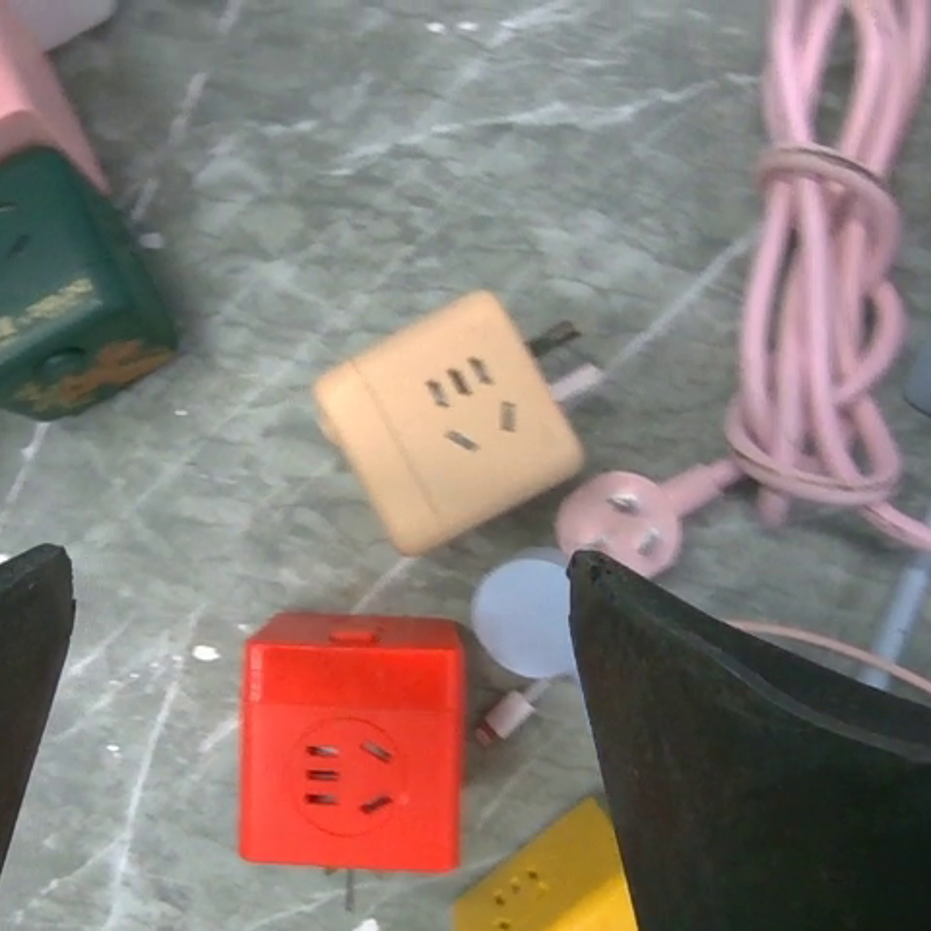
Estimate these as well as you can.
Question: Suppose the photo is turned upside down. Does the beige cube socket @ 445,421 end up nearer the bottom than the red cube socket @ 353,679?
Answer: yes

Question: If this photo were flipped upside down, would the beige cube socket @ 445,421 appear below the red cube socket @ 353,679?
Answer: yes

